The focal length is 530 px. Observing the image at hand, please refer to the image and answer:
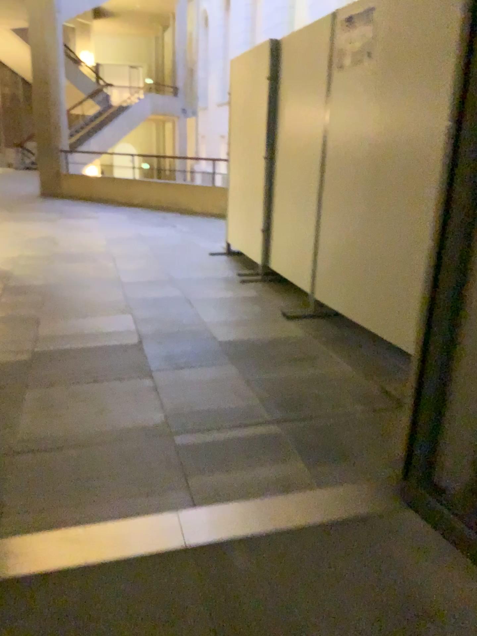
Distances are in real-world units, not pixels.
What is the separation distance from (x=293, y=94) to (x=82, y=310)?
7.21 feet

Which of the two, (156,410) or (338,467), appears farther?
(156,410)

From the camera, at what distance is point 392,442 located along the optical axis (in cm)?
215

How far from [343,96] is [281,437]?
6.98 feet

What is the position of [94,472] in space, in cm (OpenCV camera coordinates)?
(-51, 58, 191)

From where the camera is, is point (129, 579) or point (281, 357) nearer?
point (129, 579)

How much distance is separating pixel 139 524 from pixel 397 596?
2.54ft

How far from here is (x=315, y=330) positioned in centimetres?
350

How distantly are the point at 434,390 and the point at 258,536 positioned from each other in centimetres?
71

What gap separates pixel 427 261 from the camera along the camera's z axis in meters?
1.82

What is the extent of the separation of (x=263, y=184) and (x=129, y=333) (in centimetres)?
202

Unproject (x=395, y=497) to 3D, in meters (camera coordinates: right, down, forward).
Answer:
(0.54, 0.64, 1.83)

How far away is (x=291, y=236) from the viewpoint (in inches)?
163

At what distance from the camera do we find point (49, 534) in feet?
5.28

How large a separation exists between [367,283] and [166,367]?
4.10 ft

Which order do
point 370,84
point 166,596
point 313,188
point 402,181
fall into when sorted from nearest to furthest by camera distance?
1. point 166,596
2. point 402,181
3. point 370,84
4. point 313,188

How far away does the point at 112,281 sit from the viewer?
450 centimetres

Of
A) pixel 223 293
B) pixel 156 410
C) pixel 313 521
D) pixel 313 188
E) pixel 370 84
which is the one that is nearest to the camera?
pixel 313 521

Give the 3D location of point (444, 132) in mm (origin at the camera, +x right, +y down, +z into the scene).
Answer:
(677, -586, 1744)

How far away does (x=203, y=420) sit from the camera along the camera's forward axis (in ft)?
7.56

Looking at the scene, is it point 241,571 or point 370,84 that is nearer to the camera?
point 241,571

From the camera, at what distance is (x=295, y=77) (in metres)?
3.88

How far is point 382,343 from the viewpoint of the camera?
313 centimetres
